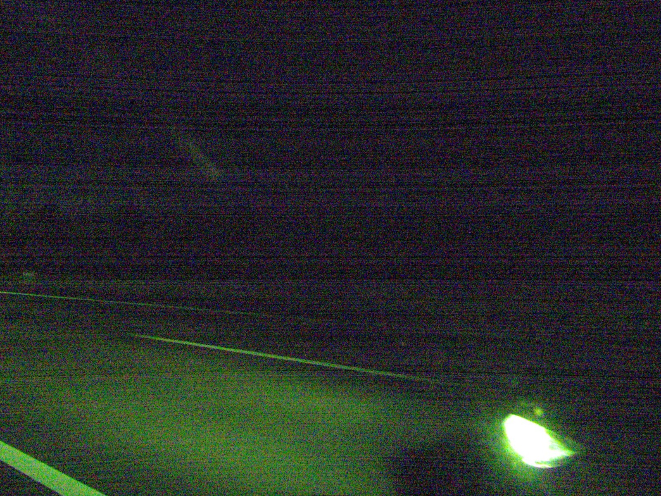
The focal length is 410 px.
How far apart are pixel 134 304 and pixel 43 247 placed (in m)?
49.9

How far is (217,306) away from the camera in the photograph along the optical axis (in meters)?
13.8

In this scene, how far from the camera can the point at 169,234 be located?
1797 inches

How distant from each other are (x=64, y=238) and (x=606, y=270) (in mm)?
60266

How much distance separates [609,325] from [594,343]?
10.5ft

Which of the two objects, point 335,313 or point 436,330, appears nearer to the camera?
point 436,330

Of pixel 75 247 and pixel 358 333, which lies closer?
pixel 358 333

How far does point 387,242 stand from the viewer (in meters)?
44.1

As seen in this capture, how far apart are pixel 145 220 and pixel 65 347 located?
52.0 m

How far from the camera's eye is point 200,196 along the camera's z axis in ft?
147

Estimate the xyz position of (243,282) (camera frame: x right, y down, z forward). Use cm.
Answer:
(-394, 151, 1811)

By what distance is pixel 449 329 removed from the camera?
30.6ft

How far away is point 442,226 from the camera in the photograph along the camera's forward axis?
43.1m

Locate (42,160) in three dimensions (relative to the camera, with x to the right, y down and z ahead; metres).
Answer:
(-54.45, -16.00, 75.23)

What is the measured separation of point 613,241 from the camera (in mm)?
22340

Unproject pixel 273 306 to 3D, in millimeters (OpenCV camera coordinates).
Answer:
(-1914, 1905, 13546)

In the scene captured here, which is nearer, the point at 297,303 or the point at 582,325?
the point at 582,325

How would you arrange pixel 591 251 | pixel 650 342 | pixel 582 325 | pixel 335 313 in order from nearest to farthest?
pixel 650 342 → pixel 582 325 → pixel 335 313 → pixel 591 251

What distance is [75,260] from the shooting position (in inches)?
2190

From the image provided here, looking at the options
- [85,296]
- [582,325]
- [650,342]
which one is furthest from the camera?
[85,296]

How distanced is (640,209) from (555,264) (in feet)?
74.0

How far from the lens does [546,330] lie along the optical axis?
30.0 feet

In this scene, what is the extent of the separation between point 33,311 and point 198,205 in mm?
33092
